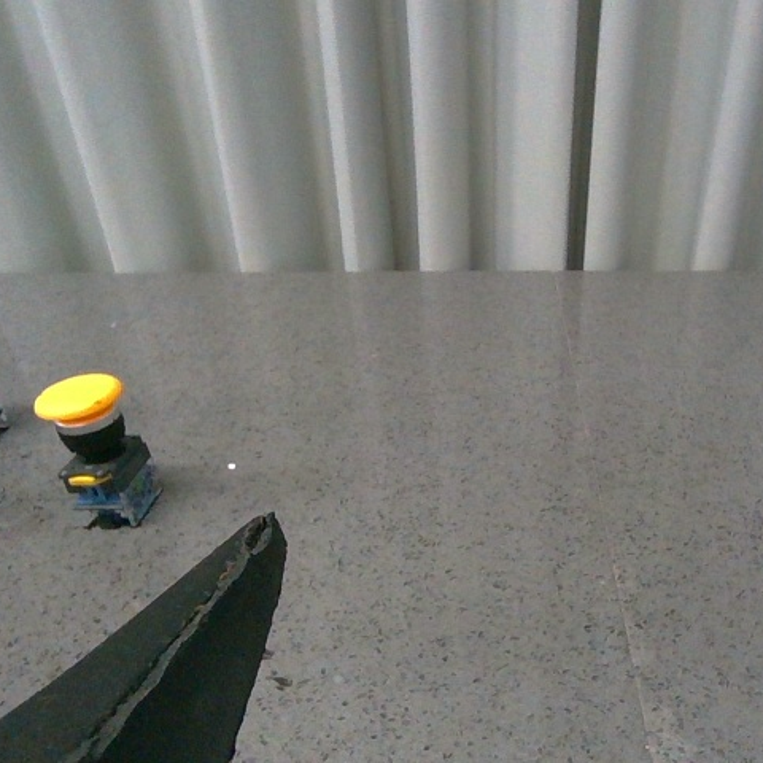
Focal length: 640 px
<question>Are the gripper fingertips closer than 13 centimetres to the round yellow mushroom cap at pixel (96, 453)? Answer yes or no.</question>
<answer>no</answer>
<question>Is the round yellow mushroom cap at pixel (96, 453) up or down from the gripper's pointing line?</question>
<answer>down</answer>
